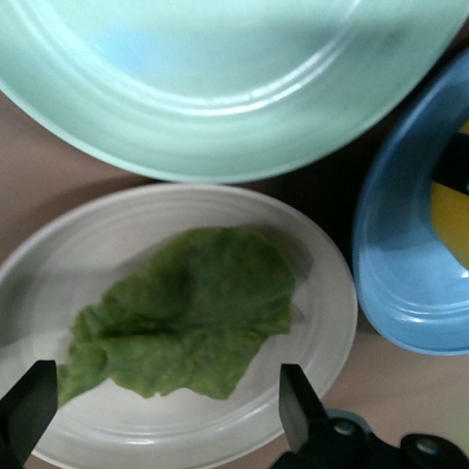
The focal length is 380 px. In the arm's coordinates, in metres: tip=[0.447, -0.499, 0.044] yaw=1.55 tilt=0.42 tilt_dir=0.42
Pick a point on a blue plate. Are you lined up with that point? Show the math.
Blue plate: pixel (434, 307)
Where the gripper would land: (159, 329)
Gap right in the picture ≈ 0.174 m
Gap up in the picture ≈ -0.019 m, after correcting for the viewing angle (in raw pixels, the point is above the landing spot)
Picture right, in the arm's axes = (cos(yaw), sin(yaw)) = (cos(1.55), sin(1.55)) = (0.021, 1.000)
Picture up, in the arm's axes = (-sin(yaw), cos(yaw)) = (-1.000, 0.021)
Move = gap right · picture right + gap up · picture up = 0.174 · (0.021, 1.000) + (-0.019) · (-1.000, 0.021) = (0.023, 0.174) m
Goal = tip + move = (0.447, -0.499) + (0.023, 0.174) = (0.470, -0.325) m
Length of the move = √(0.023² + 0.174²) = 0.176 m
Lined up (within 0.02 m)? 0.176 ≥ 0.02, so no
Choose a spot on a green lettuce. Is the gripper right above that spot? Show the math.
Green lettuce: pixel (186, 322)
Where the gripper would land: (159, 329)
Gap right in the picture ≈ 0.014 m
Gap up in the picture ≈ 0.000 m
Picture right, in the arm's axes = (cos(yaw), sin(yaw)) = (cos(1.55), sin(1.55)) = (0.021, 1.000)
Picture up, in the arm's axes = (-sin(yaw), cos(yaw)) = (-1.000, 0.021)
Move = gap right · picture right + gap up · picture up = 0.014 · (0.021, 1.000) + 0.000 · (-1.000, 0.021) = (0.000, 0.014) m
Goal = tip + move = (0.447, -0.499) + (0.000, 0.014) = (0.447, -0.485) m
Length of the move = √(0.000² + 0.014²) = 0.014 m
Lined up (within 0.02 m)? 0.014 < 0.02, so yes
